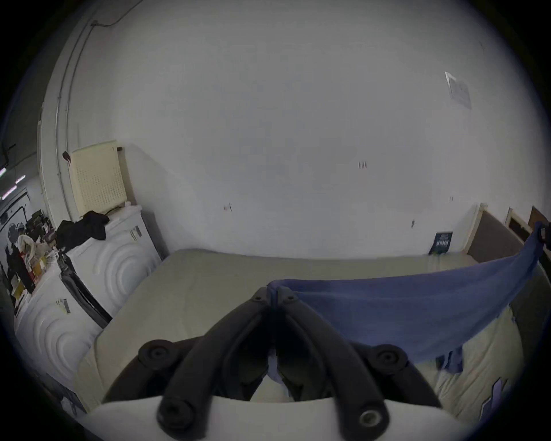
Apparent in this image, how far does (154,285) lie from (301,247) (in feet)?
2.62

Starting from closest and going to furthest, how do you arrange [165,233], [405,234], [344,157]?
[344,157] < [405,234] < [165,233]

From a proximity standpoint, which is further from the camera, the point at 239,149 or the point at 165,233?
the point at 165,233

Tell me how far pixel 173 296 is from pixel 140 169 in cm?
83.3

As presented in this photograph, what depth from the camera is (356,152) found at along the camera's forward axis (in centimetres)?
58.2

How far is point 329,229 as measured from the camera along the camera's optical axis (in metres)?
0.76

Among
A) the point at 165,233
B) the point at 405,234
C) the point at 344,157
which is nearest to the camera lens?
the point at 344,157

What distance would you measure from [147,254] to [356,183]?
4.107ft

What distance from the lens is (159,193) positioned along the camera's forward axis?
84.9 centimetres

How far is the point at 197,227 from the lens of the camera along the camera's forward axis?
2.963ft

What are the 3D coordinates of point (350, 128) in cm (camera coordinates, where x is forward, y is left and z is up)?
(54.4, -29.9, 37.4)

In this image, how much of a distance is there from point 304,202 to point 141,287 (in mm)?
938

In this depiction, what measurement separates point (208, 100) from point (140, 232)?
0.85 metres

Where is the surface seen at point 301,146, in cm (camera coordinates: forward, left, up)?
(61.8, -10.4, 30.5)

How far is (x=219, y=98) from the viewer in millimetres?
564

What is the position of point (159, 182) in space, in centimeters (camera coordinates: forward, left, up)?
(81.6, 71.6, 23.8)

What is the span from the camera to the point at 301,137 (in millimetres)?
599

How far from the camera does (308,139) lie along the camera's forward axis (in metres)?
0.60

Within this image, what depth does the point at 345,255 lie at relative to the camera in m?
0.81

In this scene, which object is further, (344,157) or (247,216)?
(247,216)

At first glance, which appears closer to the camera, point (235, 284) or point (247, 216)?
point (235, 284)

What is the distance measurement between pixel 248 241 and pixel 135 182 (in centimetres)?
92.7

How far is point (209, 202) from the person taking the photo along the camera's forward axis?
81.3cm
